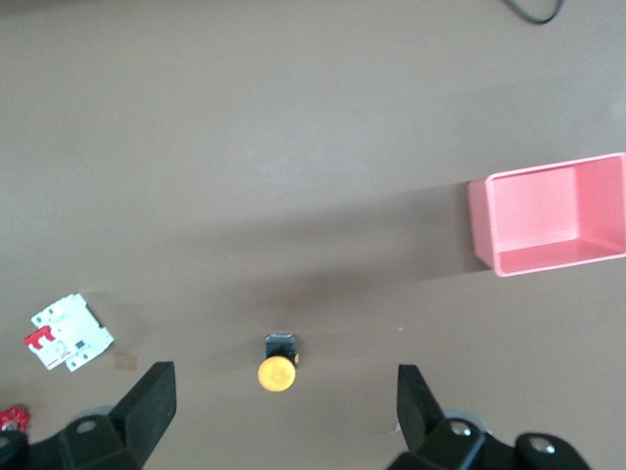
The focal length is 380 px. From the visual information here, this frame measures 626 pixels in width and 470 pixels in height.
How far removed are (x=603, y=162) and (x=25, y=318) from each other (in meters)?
0.709

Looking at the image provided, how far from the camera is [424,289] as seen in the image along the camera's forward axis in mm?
471

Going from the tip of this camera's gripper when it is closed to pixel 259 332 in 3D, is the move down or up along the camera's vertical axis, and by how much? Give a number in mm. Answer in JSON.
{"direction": "down", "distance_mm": 61}

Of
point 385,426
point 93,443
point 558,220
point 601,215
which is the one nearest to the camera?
point 93,443

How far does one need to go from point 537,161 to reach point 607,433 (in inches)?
14.60

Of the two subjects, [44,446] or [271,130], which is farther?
[271,130]

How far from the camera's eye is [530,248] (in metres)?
0.460

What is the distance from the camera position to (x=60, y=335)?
0.411 m

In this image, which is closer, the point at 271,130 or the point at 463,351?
the point at 271,130

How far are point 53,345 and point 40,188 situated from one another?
0.189 metres

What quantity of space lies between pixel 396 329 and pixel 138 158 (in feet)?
1.246

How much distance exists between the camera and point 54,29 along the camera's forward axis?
43.3 cm

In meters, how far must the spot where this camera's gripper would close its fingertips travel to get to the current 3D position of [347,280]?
0.310

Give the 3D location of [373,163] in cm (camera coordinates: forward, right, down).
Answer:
(45.2, 6.9, -8.8)

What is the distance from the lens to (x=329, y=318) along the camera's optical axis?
1.562 ft

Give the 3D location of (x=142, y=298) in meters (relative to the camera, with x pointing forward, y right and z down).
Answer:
(0.473, -0.217, 0.077)

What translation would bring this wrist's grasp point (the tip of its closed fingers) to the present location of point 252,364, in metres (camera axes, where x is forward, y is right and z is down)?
(0.320, -0.069, 0.104)

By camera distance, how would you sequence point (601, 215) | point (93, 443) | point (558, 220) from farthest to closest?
point (558, 220)
point (601, 215)
point (93, 443)

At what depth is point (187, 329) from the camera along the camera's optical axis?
0.478m

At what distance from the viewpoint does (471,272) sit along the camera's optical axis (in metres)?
0.468

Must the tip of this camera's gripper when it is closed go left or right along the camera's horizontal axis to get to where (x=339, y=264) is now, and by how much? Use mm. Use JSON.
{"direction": "right", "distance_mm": 41}

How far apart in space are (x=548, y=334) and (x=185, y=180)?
19.39 inches

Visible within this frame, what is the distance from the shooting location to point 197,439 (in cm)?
49.7

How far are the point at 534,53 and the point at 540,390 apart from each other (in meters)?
0.417

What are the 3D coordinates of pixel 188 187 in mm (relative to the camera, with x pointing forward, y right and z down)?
(456, -153, -59)

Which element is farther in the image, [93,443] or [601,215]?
[601,215]

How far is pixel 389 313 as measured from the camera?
47.5 centimetres
